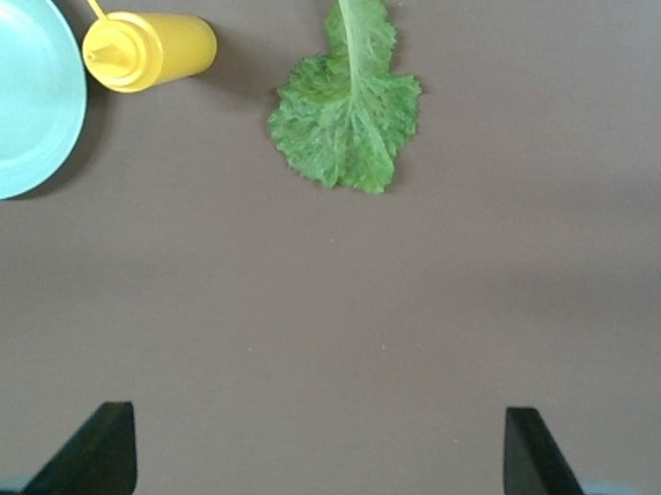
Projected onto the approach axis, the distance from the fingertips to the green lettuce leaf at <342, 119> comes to 352 millimeters.
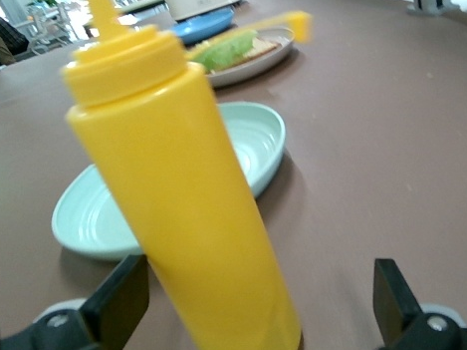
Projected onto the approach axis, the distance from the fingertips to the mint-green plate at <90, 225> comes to 132 millimeters.
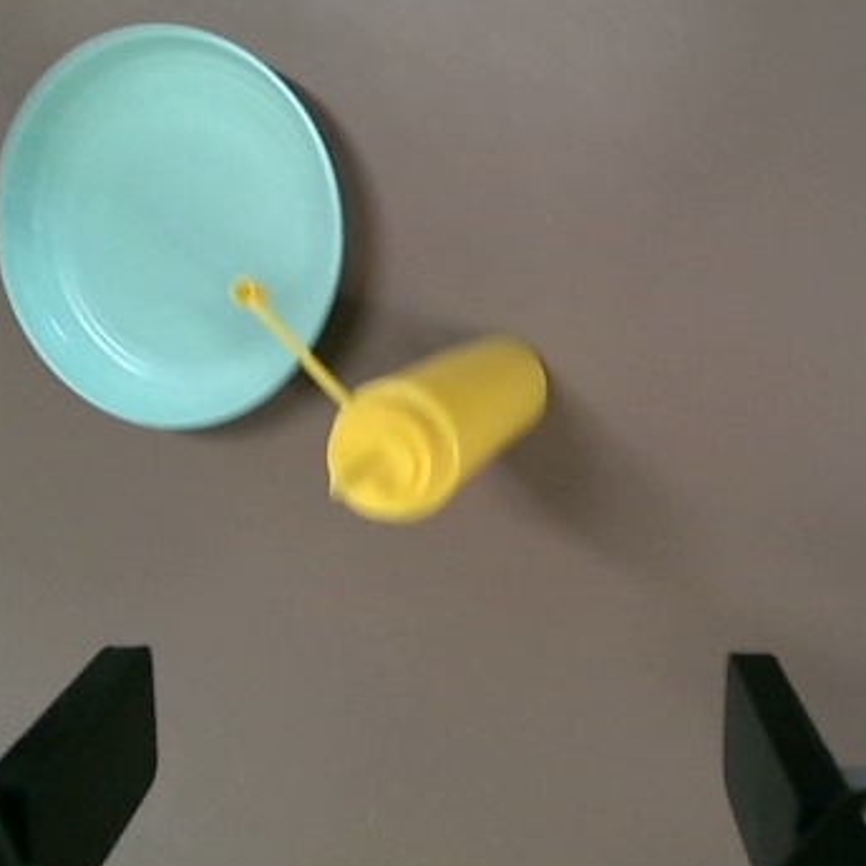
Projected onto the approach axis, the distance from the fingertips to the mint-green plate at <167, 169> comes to 348 millimeters.
